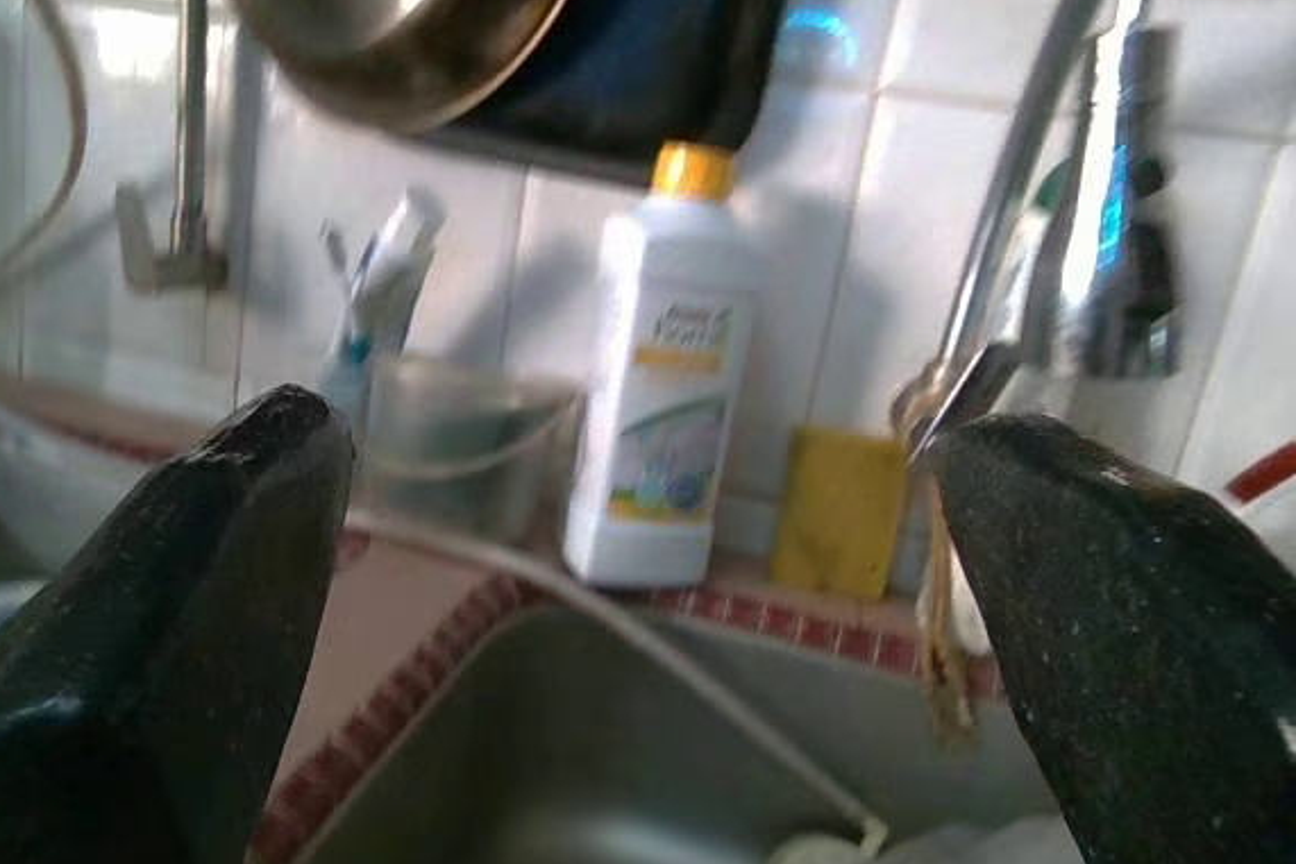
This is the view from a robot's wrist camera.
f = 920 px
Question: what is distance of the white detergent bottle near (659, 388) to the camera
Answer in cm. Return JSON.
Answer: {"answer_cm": 44.6}

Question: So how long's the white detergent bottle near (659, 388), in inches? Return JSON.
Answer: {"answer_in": 8.7}

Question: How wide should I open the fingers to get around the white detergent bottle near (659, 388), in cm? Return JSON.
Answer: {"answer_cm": 7.4}

